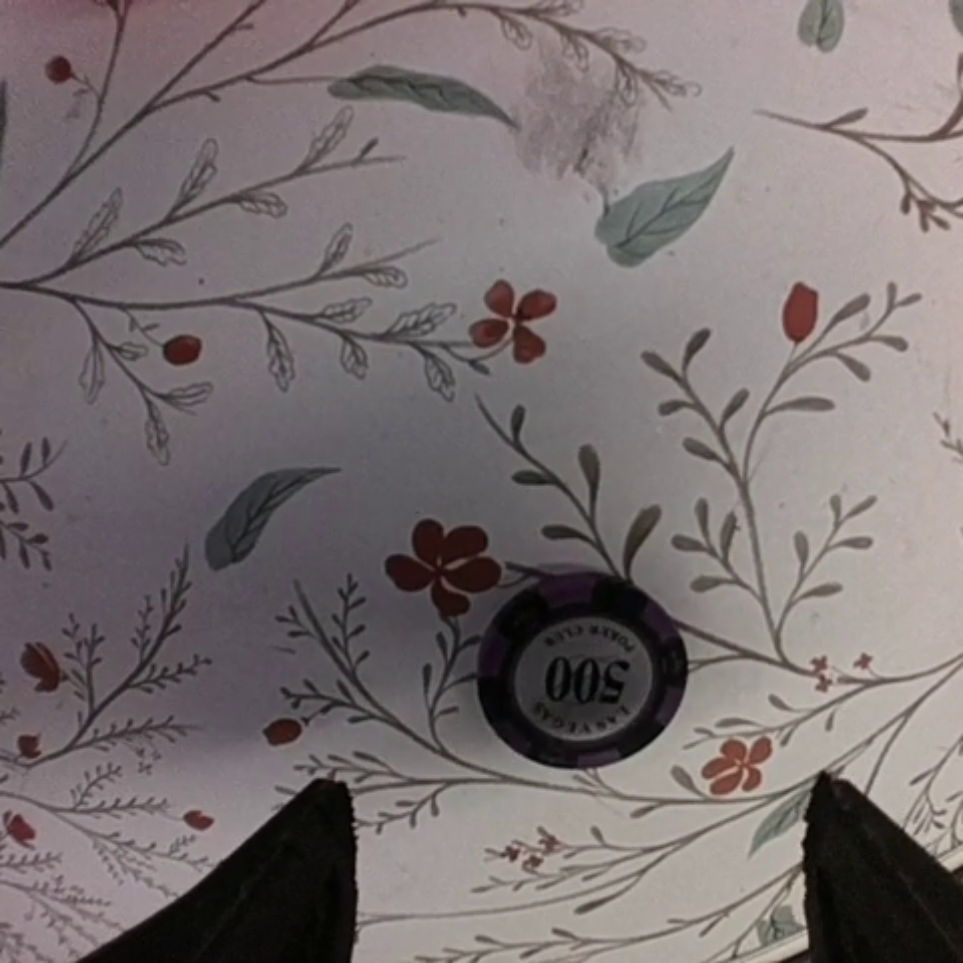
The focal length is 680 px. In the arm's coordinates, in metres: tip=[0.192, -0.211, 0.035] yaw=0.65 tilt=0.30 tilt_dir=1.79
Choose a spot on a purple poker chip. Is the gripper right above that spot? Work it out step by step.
Purple poker chip: at (580, 663)
Going straight down, the gripper lands at: (559, 720)
Error right in the image ≈ 0.004 m
Error up in the image ≈ 0.012 m
Image right, in the arm's axes = (cos(yaw), sin(yaw)) = (cos(0.65), sin(0.65)) = (0.796, 0.605)
Image up, in the arm's axes = (-sin(yaw), cos(yaw)) = (-0.605, 0.796)
Move = error right × image right + error up × image up = 0.004 × (0.796, 0.605) + 0.012 × (-0.605, 0.796) = (-0.004, 0.012) m
Target = tip + move = (0.192, -0.211) + (-0.004, 0.012) = (0.188, -0.199) m
Distance to move = √((-0.004)² + 0.012²) = 0.013 m
Lined up (within 0.02 m)? 0.013 < 0.02, so yes
